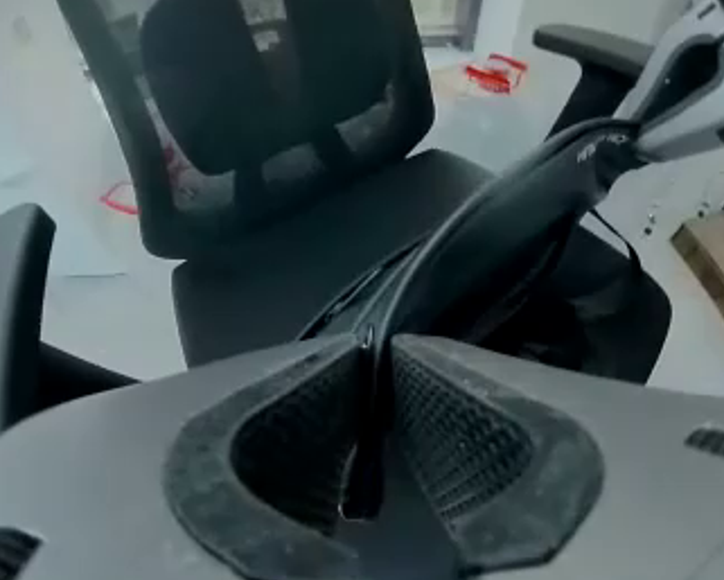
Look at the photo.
- distance from camera to the spot at pixel column 186, row 80: 30.3 centimetres
- the spot at pixel column 280, row 57-the spot at pixel column 217, row 262 closer to camera: the spot at pixel column 280, row 57
- depth to the spot at pixel column 190, row 204: 39.5 centimetres
- which nearer the spot at pixel column 368, row 159 or the spot at pixel column 639, row 362: the spot at pixel column 639, row 362
- sensor-to-spot at pixel column 109, row 299 distance: 91.9 centimetres
- 3D dist the spot at pixel column 368, row 159 to the spot at pixel column 109, row 299: 90.9 centimetres
